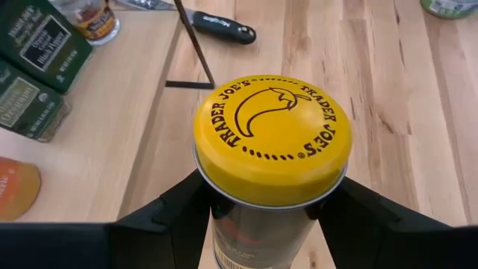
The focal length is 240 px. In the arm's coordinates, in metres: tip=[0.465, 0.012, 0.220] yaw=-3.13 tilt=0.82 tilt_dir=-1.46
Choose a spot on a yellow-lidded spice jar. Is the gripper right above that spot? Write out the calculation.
Yellow-lidded spice jar: pixel (272, 142)
Where the gripper would land: (263, 179)
Offset right in the picture ≈ 0.004 m
Offset up in the picture ≈ -0.004 m
Picture right, in the arm's axes = (cos(yaw), sin(yaw)) = (cos(-3.13), sin(-3.13)) = (-1.000, -0.012)
Picture up, in the arm's axes = (-sin(yaw), cos(yaw)) = (0.012, -1.000)
Move = offset right × picture right + offset up × picture up = 0.004 × (-1.000, -0.012) + (-0.004) × (0.012, -1.000) = (-0.004, 0.004) m
New position = tip + move = (0.465, 0.012) + (-0.004, 0.004) = (0.461, 0.016) m
Length of the move = √((-0.004)² + 0.004²) = 0.006 m
Lined up (within 0.02 m)? 0.006 < 0.02, so yes
